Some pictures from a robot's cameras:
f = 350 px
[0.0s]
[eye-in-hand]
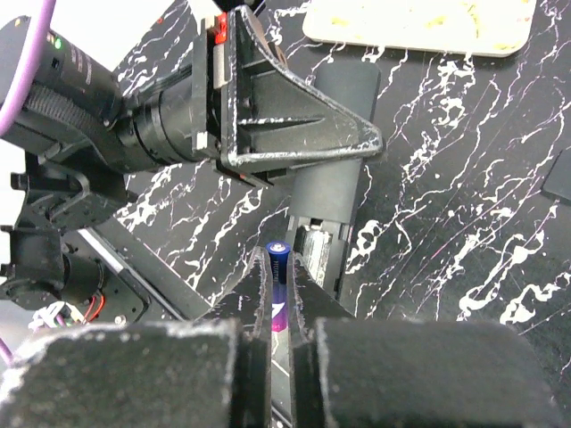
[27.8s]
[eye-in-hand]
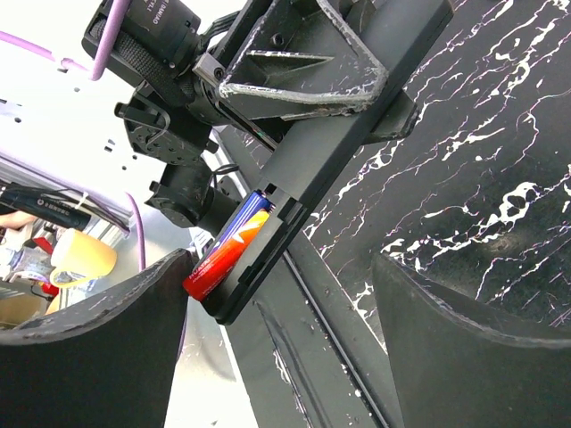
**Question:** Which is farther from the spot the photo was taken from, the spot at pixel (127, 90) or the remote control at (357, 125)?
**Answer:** the spot at pixel (127, 90)

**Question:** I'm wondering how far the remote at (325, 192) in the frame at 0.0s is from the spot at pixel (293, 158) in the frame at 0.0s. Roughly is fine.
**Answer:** about 1 inch

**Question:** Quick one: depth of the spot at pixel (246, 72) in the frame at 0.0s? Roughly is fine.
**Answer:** about 8 inches

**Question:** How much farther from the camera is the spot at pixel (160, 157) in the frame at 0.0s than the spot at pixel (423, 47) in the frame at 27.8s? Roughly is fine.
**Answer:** 5 inches

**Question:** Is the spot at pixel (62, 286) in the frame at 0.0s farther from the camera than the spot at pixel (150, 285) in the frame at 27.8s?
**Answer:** yes

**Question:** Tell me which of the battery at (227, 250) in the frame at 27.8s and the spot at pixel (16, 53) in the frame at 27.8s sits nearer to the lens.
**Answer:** the battery at (227, 250) in the frame at 27.8s

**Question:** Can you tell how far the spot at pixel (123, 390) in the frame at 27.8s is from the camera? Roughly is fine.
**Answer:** about 3 inches

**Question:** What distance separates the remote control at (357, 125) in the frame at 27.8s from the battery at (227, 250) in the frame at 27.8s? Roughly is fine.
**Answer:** about 3 inches

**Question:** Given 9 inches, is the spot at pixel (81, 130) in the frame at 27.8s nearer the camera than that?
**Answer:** no

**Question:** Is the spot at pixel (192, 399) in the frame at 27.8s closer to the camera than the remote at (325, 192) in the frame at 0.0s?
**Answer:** no

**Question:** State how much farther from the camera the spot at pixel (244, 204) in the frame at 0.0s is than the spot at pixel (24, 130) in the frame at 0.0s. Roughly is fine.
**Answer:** about 11 inches

